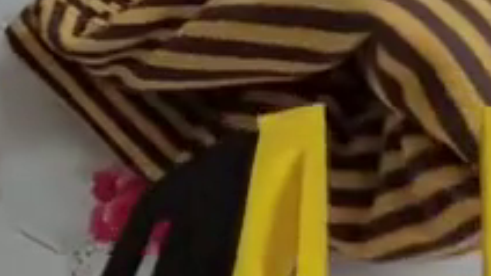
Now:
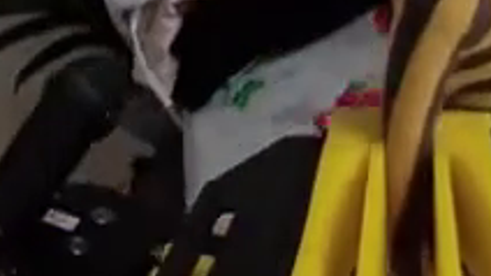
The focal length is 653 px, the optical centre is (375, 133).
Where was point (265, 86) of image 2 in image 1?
out of view
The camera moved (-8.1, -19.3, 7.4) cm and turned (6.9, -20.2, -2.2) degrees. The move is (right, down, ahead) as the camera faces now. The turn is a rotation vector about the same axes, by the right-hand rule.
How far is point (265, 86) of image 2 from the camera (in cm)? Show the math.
In image 1: out of view, so can't triangulate
Estimated depth: about 84.7 cm
